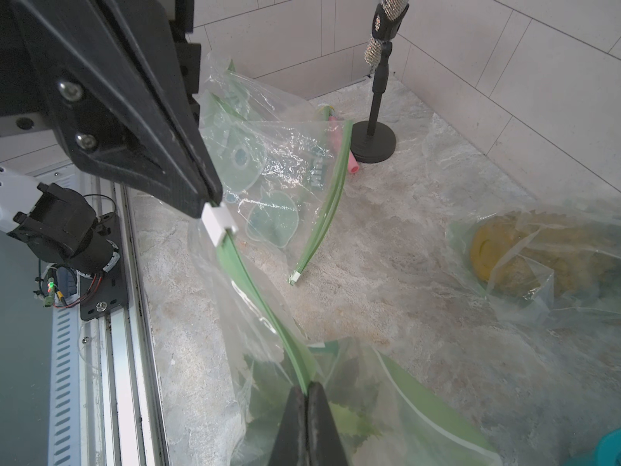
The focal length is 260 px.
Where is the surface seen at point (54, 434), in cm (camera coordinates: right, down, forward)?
(-35.0, 25.6, 33.3)

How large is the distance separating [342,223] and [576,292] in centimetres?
32.4

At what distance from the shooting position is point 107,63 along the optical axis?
0.309 ft

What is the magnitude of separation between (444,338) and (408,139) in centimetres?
41.3

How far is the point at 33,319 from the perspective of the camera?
0.417 meters

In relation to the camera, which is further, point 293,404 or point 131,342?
point 131,342

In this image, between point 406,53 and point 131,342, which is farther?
point 406,53

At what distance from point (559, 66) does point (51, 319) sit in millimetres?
896

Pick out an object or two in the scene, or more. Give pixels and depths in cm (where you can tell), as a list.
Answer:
- zip strip (266, 307)
- slider (219, 221): 10.6 cm

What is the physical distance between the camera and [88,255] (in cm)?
41.3

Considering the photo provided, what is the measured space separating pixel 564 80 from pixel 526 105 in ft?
0.183

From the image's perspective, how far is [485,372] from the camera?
357 mm

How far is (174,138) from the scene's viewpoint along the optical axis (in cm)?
10.1

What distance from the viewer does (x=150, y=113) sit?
0.323ft

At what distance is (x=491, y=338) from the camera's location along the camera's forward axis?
38.0 cm

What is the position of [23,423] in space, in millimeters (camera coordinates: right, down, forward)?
(-402, 247, 340)

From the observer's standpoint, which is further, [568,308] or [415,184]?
[415,184]

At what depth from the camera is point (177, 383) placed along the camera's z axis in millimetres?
363
